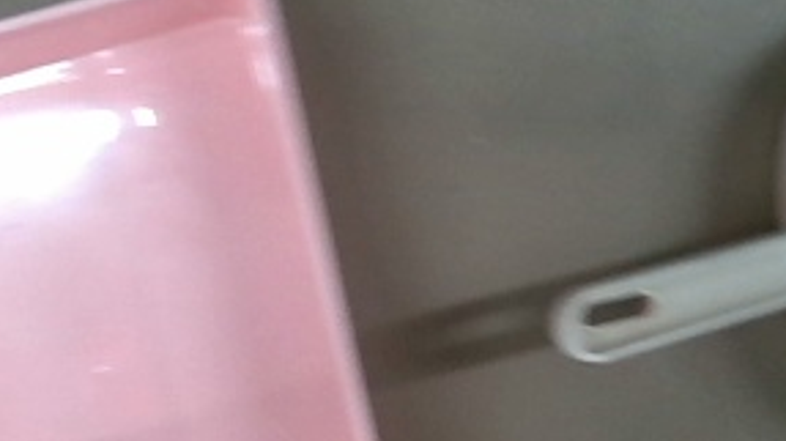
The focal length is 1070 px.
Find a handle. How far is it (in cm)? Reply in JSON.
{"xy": [647, 310], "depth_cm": 44.5}
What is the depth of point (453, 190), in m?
0.51
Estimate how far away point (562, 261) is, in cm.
51.3
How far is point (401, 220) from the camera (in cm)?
50.9
